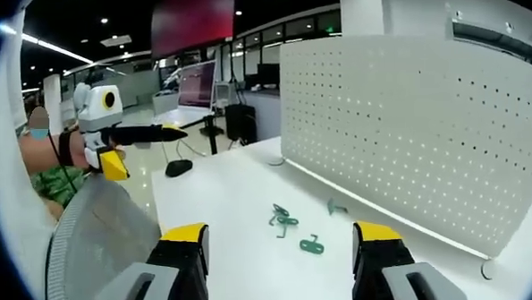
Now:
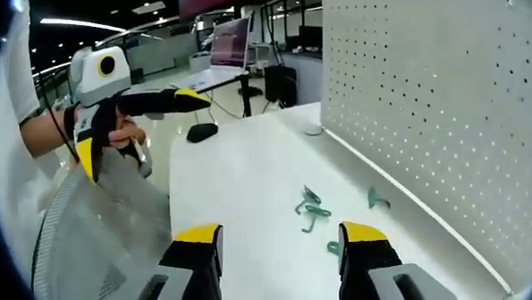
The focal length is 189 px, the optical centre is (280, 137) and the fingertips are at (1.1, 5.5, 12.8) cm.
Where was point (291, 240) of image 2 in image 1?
[269, 245]
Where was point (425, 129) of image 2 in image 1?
[376, 149]
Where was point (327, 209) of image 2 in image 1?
[295, 219]
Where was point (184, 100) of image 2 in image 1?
[170, 133]
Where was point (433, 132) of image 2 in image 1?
[383, 151]
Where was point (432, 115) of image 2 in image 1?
[382, 139]
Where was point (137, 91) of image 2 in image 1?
[128, 125]
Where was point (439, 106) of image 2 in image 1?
[390, 130]
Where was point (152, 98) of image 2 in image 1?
[142, 130]
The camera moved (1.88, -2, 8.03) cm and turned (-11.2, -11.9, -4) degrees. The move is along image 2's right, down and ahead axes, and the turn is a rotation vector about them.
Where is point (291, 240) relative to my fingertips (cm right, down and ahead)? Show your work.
Same point in image 1: (269, 245)
Lens distortion: too large to triangulate
Depth by eye ≈ 25.1 cm
Right of the camera ≈ 1.7 cm
Down from the camera ≈ 15.3 cm
Offset = (right, down, depth) - fingertips = (1.7, 15.3, 25.1) - (1.1, 5.5, 12.8) = (0.6, 9.8, 12.3) cm
Between the fingers? no
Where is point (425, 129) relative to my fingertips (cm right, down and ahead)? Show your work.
Same point in image 1: (376, 149)
Lens distortion: too large to triangulate
Depth by eye ≈ 24.7 cm
Right of the camera ≈ 24.1 cm
Down from the camera ≈ -1.3 cm
Offset = (right, down, depth) - fingertips = (24.1, -1.3, 24.7) - (1.1, 5.5, 12.8) = (23.0, -6.8, 11.9) cm
Between the fingers? no
